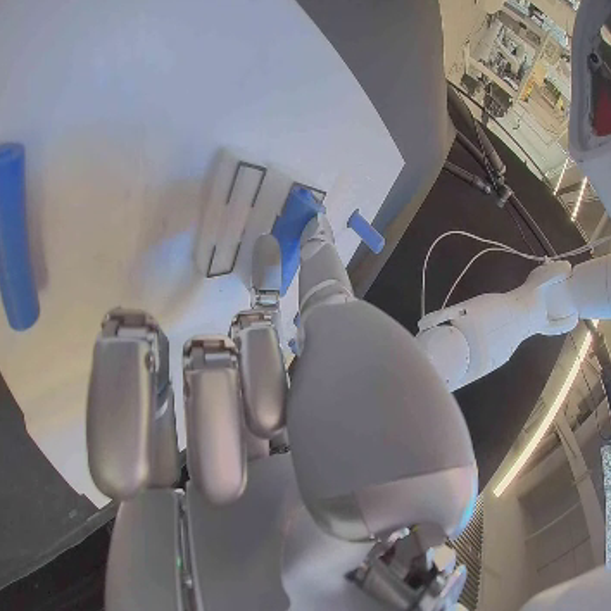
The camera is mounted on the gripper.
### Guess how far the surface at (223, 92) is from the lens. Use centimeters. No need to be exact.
8 cm

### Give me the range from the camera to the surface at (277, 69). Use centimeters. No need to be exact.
9 cm

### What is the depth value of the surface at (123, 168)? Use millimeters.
66 mm

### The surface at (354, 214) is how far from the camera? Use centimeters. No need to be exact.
24 cm

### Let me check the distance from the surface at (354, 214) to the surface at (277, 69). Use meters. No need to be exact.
0.17 m

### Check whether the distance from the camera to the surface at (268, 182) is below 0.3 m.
yes

